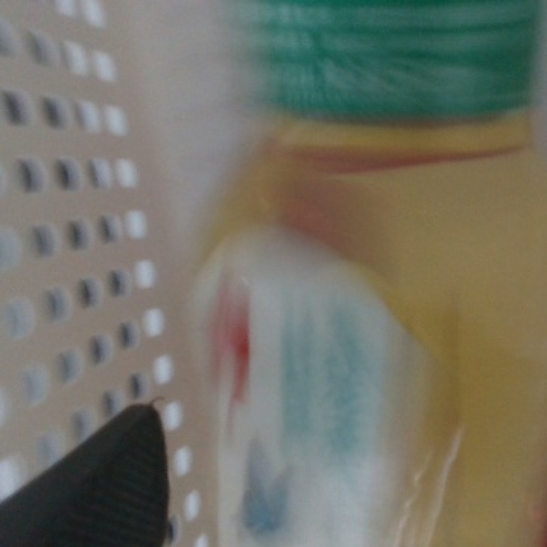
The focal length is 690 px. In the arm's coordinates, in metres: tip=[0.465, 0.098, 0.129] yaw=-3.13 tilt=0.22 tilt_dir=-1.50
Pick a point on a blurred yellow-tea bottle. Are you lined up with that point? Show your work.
Blurred yellow-tea bottle: pixel (473, 306)
Where the gripper would land: (370, 341)
Offset right in the image ≈ 0.033 m
Offset up in the image ≈ 0.006 m
Image right, in the arm's axes = (cos(yaw), sin(yaw)) = (cos(-3.13), sin(-3.13)) = (-1.000, -0.012)
Image up, in the arm's axes = (-sin(yaw), cos(yaw)) = (0.012, -1.000)
Move = offset right × image right + offset up × image up = 0.033 × (-1.000, -0.012) + 0.006 × (0.012, -1.000) = (-0.033, -0.006) m
Target = tip + move = (0.465, 0.098) + (-0.033, -0.006) = (0.432, 0.092) m
Distance to move = √((-0.033)² + (-0.006)²) = 0.034 m
Lined up (within 0.02 m)? 0.034 ≥ 0.02, so no
